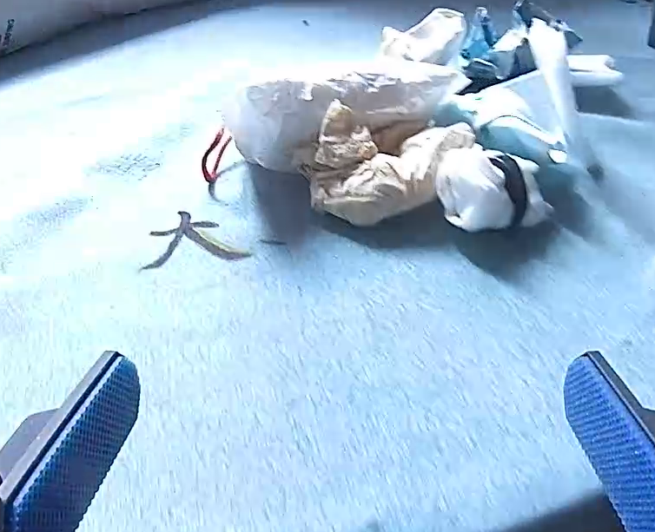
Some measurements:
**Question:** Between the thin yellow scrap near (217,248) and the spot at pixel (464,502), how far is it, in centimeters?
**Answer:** Roughly 13.4 cm in a straight line.

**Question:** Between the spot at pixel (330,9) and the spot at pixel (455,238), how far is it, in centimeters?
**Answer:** Roughly 33.1 cm in a straight line.

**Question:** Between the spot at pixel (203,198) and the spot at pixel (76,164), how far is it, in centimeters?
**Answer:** Roughly 8.7 cm in a straight line.

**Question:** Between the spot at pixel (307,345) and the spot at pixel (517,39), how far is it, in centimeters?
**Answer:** Roughly 22.9 cm in a straight line.

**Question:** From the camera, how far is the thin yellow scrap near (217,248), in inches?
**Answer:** I'd estimate 8.4 in.

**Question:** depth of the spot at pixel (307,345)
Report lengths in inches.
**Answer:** Roughly 6.9 in from the viewpoint.

